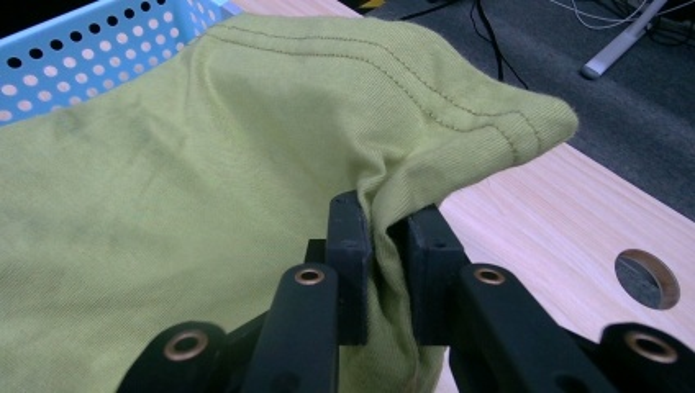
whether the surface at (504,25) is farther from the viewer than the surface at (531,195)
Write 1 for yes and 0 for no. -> 1
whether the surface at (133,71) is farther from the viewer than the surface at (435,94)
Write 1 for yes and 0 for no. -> 1
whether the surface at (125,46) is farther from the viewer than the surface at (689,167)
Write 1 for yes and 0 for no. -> 0
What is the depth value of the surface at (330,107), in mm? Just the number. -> 110
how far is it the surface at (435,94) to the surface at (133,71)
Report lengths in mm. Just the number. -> 327
